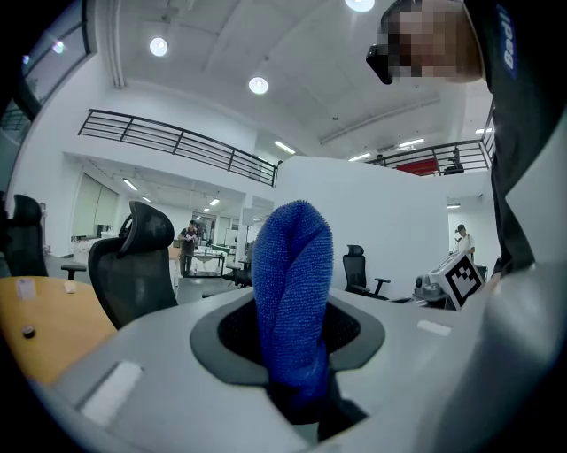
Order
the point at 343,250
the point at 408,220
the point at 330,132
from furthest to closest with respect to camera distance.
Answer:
the point at 330,132
the point at 343,250
the point at 408,220

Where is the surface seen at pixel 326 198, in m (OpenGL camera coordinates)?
(0.856, 0.490, -2.692)

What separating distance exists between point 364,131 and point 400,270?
5726mm

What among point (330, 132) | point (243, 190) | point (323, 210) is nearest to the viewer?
point (323, 210)

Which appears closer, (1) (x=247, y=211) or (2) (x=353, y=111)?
(1) (x=247, y=211)

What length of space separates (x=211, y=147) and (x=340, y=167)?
329.9cm

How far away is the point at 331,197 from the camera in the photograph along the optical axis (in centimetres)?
259.7

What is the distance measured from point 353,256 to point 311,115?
18.038ft

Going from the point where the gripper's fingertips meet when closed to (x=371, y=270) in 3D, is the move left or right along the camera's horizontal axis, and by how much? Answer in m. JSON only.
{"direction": "right", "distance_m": 1.339}

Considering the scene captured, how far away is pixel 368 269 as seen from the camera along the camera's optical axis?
1844mm

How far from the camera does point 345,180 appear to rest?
240.0cm

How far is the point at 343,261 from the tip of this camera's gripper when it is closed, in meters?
1.859

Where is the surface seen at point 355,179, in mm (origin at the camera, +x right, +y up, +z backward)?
(1293, 792, -2231)

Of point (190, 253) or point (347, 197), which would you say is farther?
point (190, 253)

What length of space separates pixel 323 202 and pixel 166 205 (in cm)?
684.1

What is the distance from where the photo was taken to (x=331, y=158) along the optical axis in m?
2.688

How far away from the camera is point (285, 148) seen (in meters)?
5.923

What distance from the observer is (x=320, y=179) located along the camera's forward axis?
2881mm

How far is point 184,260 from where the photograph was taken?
2.800m

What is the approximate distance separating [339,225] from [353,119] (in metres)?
4.875

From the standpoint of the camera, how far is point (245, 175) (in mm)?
3778

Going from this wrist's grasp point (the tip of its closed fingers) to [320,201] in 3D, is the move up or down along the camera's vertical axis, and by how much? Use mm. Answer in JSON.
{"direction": "up", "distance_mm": 503}

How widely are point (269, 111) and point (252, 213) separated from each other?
4.058 metres

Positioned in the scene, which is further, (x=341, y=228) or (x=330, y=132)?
(x=330, y=132)

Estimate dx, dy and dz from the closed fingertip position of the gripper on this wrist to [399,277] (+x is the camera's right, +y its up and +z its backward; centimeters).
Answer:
(161.0, -73.8, -136.8)

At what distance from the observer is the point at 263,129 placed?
4.173 m

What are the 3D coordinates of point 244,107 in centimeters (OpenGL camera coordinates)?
(-133.1, 378.2, -348.9)
